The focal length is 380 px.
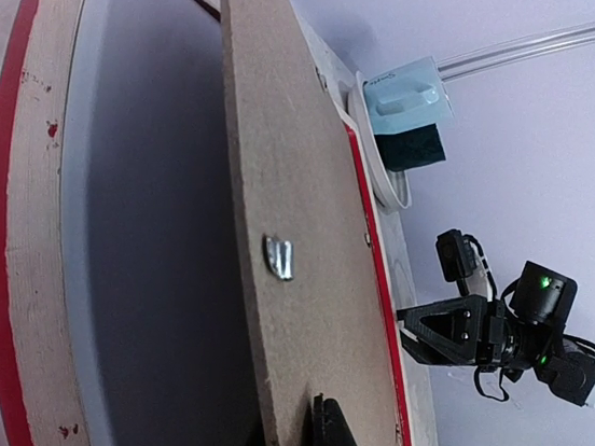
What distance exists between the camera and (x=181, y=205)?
15.3cm

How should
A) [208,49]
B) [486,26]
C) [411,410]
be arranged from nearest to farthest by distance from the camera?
[208,49] < [411,410] < [486,26]

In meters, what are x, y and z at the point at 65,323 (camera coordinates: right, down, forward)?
(-0.067, 0.029, 0.094)

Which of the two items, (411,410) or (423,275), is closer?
(411,410)

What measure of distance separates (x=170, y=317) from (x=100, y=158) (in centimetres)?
6.2

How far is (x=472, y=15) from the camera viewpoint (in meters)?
0.479

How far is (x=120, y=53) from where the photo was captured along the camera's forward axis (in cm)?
13.6

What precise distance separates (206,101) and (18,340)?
0.476 ft

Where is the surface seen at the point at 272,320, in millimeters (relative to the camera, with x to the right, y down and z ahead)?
(-5, 20, 76)

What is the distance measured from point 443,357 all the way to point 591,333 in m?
0.404

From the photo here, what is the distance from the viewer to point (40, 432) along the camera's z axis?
0.075 meters

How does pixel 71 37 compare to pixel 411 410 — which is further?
pixel 411 410

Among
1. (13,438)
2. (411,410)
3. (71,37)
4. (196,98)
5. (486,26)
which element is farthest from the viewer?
(486,26)

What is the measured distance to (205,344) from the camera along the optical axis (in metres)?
0.144

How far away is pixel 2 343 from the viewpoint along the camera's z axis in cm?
7.4

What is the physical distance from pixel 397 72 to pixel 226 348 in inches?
15.79

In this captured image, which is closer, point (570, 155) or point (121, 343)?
point (121, 343)

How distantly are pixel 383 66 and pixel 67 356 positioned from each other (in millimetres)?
638

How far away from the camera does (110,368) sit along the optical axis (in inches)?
4.04

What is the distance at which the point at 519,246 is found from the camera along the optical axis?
578mm

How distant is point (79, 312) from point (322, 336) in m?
0.075

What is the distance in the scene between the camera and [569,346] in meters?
0.337

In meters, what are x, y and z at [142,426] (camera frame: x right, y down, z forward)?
(-0.051, 0.067, 0.106)
